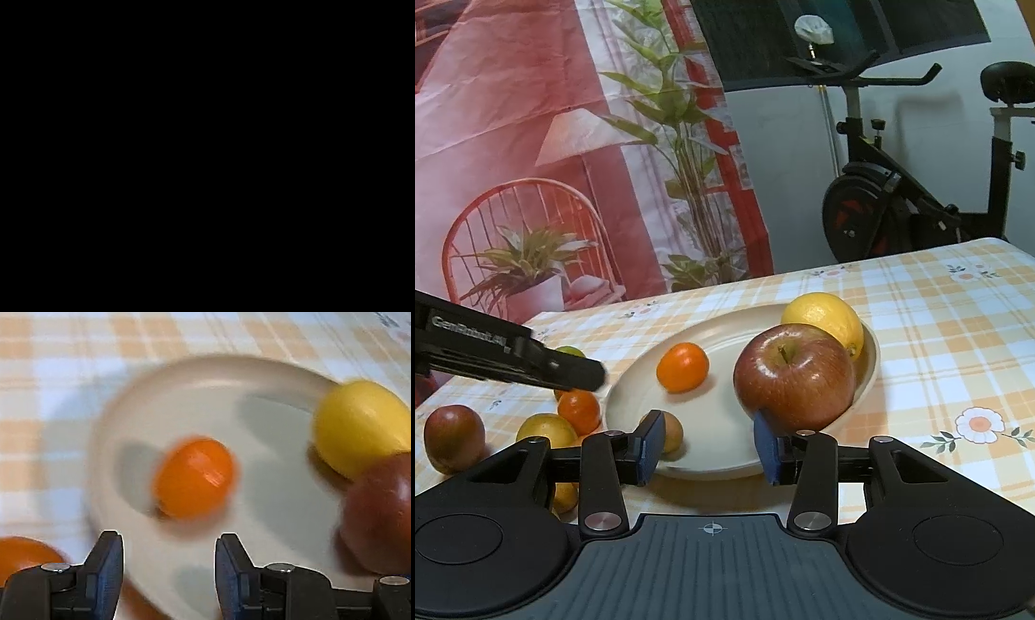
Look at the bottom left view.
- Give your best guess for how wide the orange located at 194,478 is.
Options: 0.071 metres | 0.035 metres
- 0.035 metres
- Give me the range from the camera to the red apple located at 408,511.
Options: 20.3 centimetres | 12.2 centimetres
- 20.3 centimetres
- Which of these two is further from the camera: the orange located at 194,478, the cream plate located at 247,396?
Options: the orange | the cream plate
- the cream plate
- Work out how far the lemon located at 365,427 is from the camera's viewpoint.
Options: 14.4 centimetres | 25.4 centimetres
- 25.4 centimetres
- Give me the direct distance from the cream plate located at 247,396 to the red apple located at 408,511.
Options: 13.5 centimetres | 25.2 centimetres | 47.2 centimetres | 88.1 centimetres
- 13.5 centimetres
